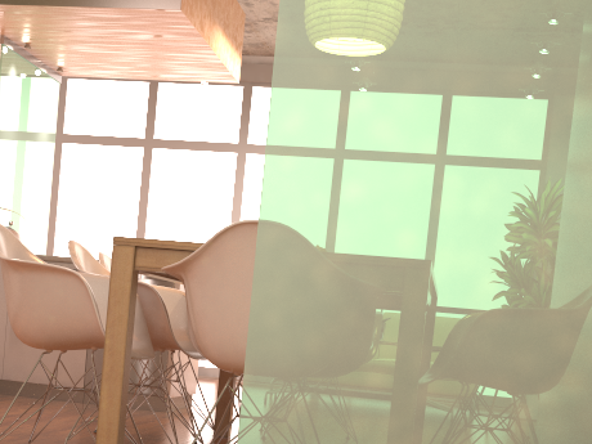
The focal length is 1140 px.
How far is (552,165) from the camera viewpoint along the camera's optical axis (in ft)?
7.04

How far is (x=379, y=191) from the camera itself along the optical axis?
7.16 feet

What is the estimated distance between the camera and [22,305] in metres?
3.89

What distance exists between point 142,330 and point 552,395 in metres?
2.46

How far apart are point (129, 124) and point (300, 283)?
34.3ft

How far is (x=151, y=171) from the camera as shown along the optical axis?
40.5ft

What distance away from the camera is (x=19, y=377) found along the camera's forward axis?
6.99 meters

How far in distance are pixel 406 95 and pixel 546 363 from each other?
555mm

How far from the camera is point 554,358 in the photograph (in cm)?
211

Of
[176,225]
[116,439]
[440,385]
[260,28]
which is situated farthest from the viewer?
[176,225]

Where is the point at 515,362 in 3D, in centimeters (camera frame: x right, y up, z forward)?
(40, -26, 212)

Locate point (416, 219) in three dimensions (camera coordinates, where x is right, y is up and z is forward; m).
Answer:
(0.22, 0.00, 2.17)

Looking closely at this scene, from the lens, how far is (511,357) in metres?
2.12

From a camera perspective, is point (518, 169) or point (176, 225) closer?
point (518, 169)

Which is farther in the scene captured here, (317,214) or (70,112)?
(70,112)

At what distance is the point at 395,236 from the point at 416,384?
278mm

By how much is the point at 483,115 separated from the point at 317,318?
1.55 feet

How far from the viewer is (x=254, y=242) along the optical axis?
332 cm

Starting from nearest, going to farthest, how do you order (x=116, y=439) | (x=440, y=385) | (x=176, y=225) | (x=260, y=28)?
(x=440, y=385)
(x=116, y=439)
(x=260, y=28)
(x=176, y=225)

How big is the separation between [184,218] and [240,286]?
8.94 meters

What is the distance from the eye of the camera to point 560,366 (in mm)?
2104

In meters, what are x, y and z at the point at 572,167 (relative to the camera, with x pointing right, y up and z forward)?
(0.49, 0.09, 2.14)

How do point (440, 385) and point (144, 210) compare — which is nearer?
point (440, 385)
